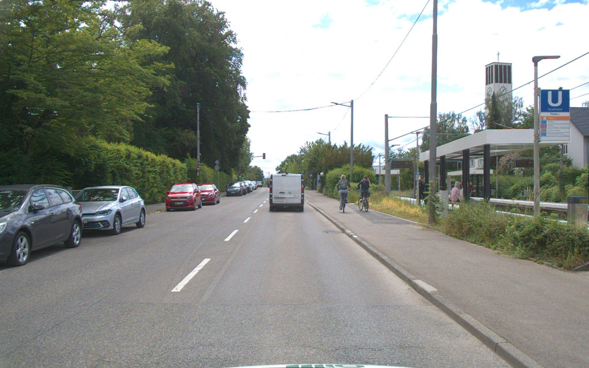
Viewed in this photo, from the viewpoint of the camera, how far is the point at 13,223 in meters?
9.13

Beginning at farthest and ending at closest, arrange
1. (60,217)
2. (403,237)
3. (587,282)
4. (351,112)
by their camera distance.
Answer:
(351,112)
(403,237)
(60,217)
(587,282)

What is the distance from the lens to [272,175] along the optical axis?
25.4 metres

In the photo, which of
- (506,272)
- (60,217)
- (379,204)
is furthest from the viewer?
(379,204)

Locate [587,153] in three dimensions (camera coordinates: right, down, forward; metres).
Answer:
(36.76, -3.37, 63.18)

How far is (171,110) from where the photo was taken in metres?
62.9

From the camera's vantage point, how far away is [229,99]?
67.9m

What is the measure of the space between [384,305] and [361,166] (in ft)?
161

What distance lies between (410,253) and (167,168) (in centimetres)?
2934

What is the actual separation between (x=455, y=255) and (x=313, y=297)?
463 cm

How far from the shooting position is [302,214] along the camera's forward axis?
2452 centimetres

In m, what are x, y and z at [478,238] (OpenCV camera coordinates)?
(4.66, 1.43, 12.88)

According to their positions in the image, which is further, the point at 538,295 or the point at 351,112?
the point at 351,112

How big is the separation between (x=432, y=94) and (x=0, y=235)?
1376 centimetres

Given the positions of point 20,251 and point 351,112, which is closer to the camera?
point 20,251

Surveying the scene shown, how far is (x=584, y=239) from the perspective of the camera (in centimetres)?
912

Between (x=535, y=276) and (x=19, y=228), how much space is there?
30.1 feet

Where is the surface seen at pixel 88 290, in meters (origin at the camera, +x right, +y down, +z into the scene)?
(-3.06, 1.52, 7.20)

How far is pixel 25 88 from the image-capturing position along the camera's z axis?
16934 mm

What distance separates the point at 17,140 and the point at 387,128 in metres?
26.0

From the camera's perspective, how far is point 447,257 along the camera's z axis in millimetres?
10134

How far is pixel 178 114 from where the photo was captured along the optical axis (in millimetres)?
62686

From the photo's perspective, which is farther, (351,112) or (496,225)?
(351,112)
